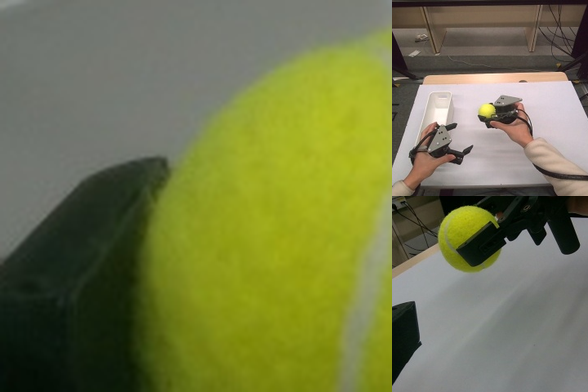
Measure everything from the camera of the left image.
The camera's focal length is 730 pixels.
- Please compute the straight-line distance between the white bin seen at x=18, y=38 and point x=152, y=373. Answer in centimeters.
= 15.8
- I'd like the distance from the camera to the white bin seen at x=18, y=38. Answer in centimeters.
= 21.7
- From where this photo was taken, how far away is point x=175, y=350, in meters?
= 0.075
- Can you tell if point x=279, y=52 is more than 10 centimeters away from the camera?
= yep
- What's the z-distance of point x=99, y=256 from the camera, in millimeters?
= 74
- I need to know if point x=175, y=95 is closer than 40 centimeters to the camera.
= yep
